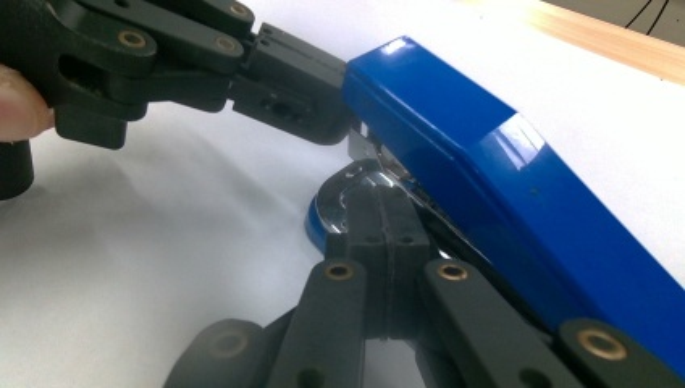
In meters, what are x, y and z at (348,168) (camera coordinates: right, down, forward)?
(0.002, -0.009, 0.130)

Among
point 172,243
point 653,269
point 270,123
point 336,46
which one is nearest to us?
point 653,269

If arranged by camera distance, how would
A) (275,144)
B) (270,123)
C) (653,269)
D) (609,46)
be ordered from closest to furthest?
1. (653,269)
2. (270,123)
3. (275,144)
4. (609,46)

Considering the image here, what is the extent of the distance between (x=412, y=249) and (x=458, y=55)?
0.181 meters

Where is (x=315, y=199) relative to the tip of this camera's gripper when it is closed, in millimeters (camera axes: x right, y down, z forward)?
(-18, -4, 18)

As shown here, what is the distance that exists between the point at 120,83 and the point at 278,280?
3.01 inches

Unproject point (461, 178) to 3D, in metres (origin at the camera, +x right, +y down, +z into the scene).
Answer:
(0.025, -0.003, 0.072)

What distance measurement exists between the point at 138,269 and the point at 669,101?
261 mm

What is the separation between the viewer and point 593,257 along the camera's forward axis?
0.228 feet

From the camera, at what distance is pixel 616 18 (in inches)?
39.74

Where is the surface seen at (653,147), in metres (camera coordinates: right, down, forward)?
(0.144, -0.021, 0.161)

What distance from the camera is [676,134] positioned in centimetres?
16.6

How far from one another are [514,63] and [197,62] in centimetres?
18.7

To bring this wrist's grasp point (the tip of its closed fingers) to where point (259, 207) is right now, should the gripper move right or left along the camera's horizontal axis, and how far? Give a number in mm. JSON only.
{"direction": "left", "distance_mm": 42}

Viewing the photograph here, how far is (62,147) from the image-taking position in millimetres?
167

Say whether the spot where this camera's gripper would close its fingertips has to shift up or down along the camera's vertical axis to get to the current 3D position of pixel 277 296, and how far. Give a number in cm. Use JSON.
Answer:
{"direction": "down", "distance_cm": 2.8}

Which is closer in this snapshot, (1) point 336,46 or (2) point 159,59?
(2) point 159,59

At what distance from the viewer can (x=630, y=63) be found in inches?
9.59

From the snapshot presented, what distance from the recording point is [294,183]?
15.1 cm

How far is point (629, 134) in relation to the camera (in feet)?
0.545

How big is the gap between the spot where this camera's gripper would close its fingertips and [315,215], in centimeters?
2.4

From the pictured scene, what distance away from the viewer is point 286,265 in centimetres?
12.6

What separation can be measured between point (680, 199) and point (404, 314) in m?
0.144

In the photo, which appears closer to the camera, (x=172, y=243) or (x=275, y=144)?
(x=172, y=243)

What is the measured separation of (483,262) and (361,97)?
0.048 m

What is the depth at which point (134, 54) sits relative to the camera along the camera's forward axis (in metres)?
0.072

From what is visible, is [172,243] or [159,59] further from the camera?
[172,243]
